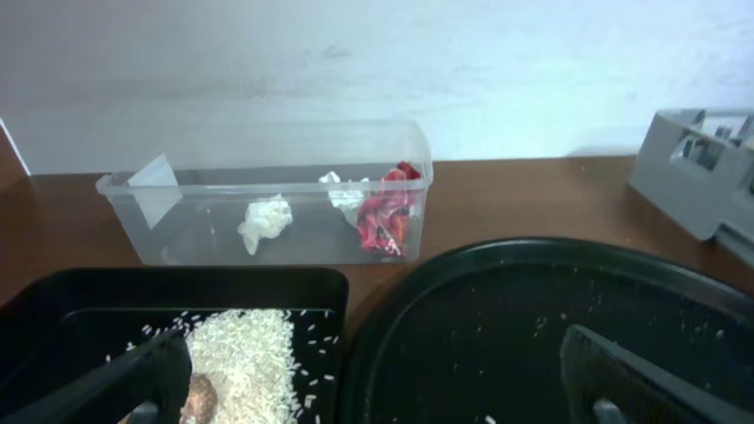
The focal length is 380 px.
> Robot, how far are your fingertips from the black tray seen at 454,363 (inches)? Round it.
9 inches, roughly.
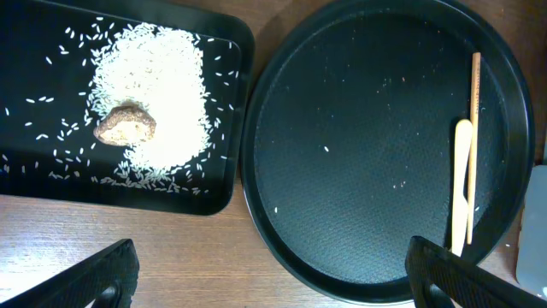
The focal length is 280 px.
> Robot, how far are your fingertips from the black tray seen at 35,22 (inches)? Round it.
13 inches, roughly.
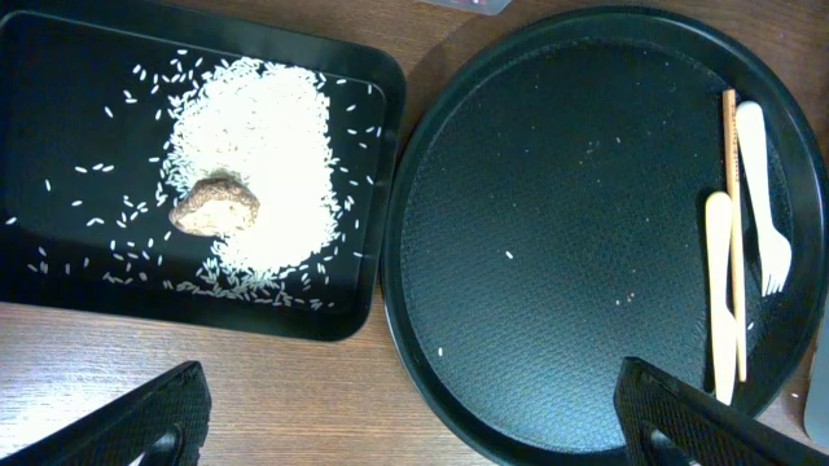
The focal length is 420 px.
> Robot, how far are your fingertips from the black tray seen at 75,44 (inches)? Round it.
13 inches, roughly.
